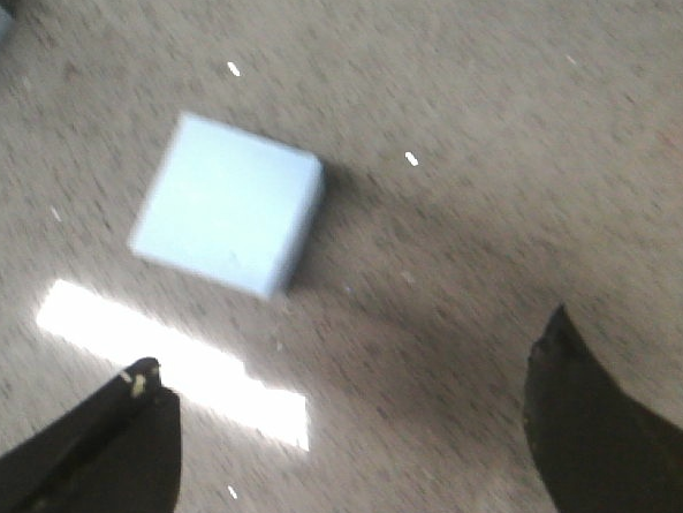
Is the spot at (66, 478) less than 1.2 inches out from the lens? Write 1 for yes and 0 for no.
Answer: 0
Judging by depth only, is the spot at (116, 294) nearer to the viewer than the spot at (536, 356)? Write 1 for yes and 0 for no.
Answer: 0
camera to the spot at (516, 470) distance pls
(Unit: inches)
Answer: Maybe 11.0 inches.
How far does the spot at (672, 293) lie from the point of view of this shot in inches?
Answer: It's roughly 11.4 inches from the lens.
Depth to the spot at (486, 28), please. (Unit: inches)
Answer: I'd say 11.7 inches.
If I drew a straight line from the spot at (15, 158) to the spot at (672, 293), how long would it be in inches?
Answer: Close to 13.2 inches.
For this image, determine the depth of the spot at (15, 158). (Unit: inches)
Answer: It's about 11.2 inches away.
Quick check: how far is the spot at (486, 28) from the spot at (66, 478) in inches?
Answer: roughly 11.4 inches
